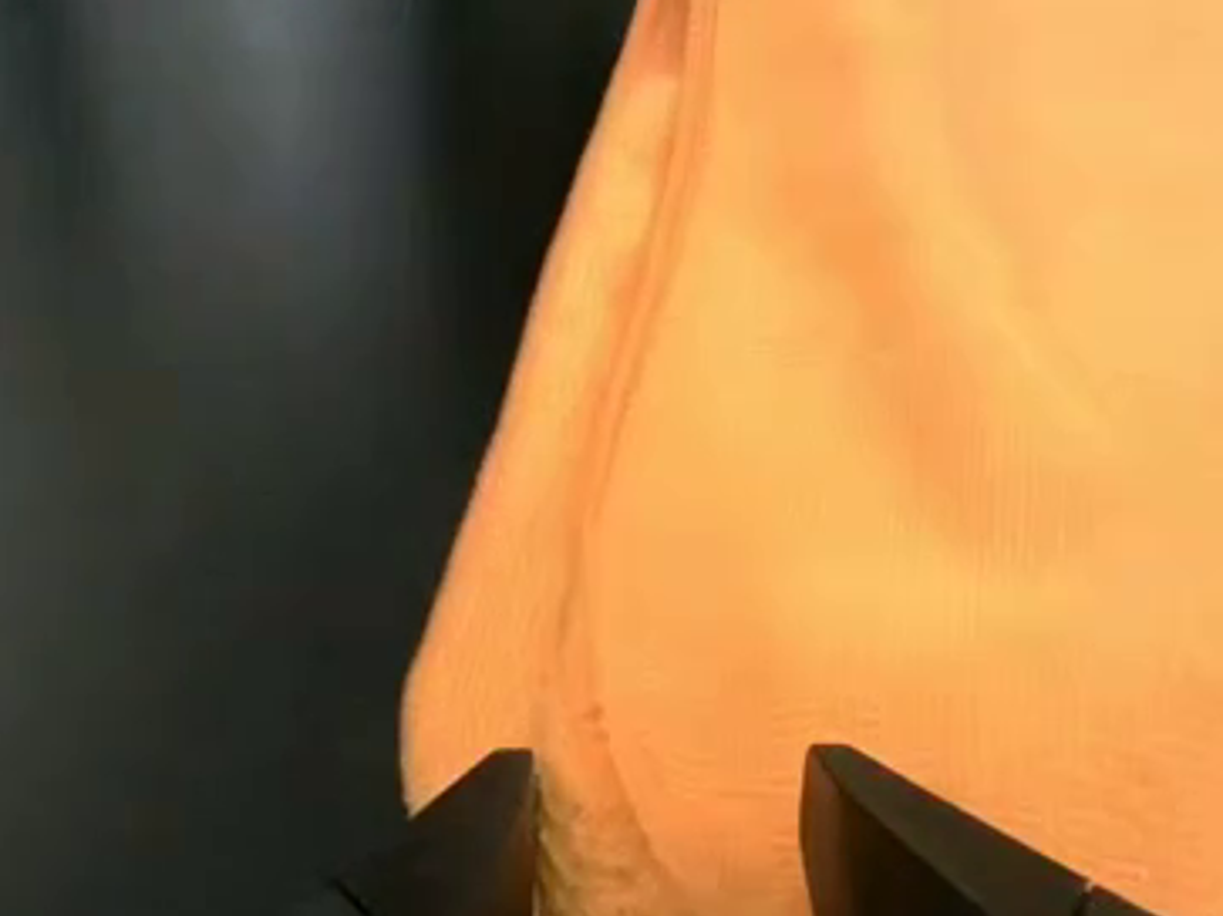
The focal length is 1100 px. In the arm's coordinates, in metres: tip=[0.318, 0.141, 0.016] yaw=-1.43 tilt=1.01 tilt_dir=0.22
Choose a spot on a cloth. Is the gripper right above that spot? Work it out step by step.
Cloth: pixel (1062, 469)
Where the gripper would land: (677, 884)
Offset right in the image ≈ 0.057 m
Offset up in the image ≈ 0.055 m
Image right, in the arm's axes = (cos(yaw), sin(yaw)) = (cos(-1.43), sin(-1.43)) = (0.140, -0.990)
Image up, in the arm's axes = (-sin(yaw), cos(yaw)) = (0.990, 0.140)
Move = offset right × image right + offset up × image up = 0.057 × (0.140, -0.990) + 0.055 × (0.990, 0.140) = (0.062, -0.049) m
New position = tip + move = (0.318, 0.141) + (0.062, -0.049) = (0.380, 0.092) m
Distance to move = √(0.062² + (-0.049)²) = 0.079 m
Lined up (within 0.02 m)? 0.079 ≥ 0.02, so no
